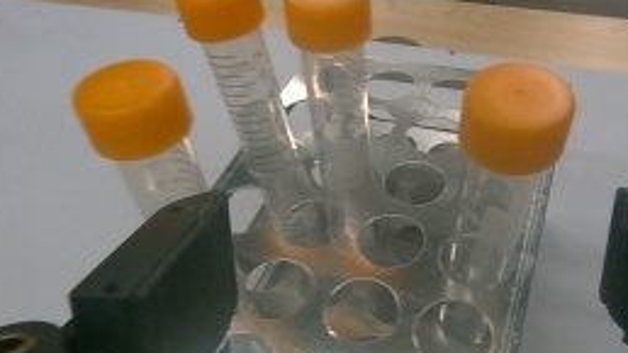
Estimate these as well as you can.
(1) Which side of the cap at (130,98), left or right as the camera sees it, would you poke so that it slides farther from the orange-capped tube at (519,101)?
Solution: right
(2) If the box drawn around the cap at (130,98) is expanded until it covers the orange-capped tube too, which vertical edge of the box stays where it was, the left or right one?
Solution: left
